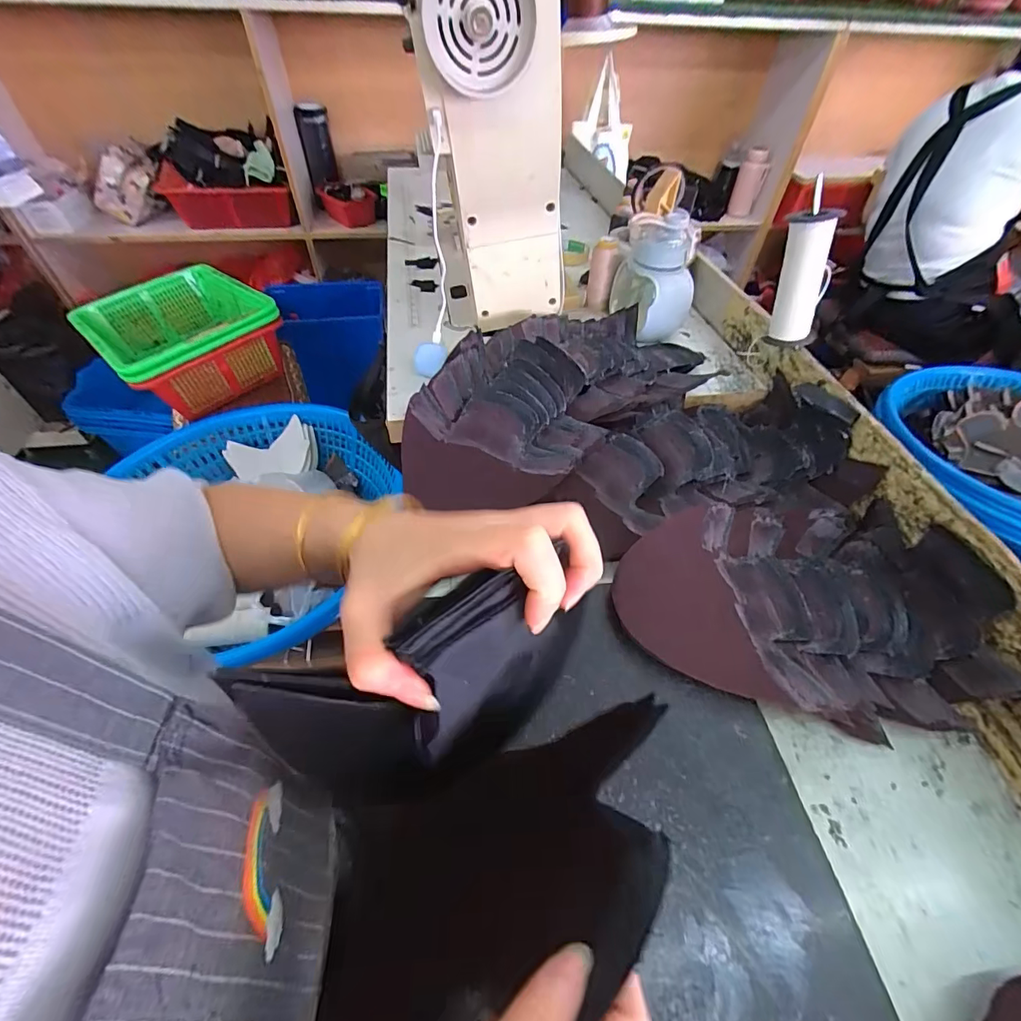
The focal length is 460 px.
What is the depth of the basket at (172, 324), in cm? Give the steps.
Endpoints: (104, 361), (265, 293)
Real size ≈ 37.1 cm
Size in the image = sqrt((265 - 104)^2 + (361 - 293)^2) = 175 px
Distance from the camera = focal length * real size / size in the image = 460 * 37.1 / 175 = 97.5 cm
